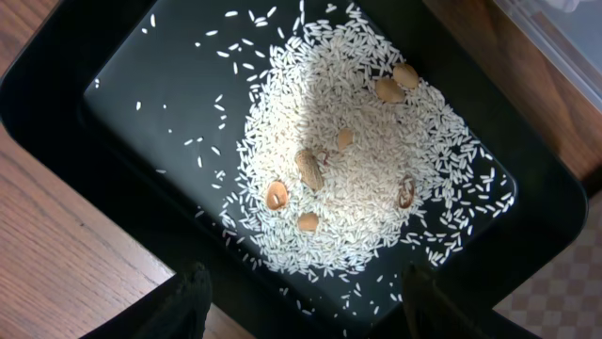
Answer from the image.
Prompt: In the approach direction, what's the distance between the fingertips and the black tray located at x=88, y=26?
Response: 3.9 inches.

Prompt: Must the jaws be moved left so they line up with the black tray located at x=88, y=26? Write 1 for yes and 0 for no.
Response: 1

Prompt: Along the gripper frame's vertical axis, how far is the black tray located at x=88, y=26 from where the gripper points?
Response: Up 2.8 inches.

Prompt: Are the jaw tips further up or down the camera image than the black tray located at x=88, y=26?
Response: Down.

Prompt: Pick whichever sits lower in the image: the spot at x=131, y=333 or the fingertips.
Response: The spot at x=131, y=333.

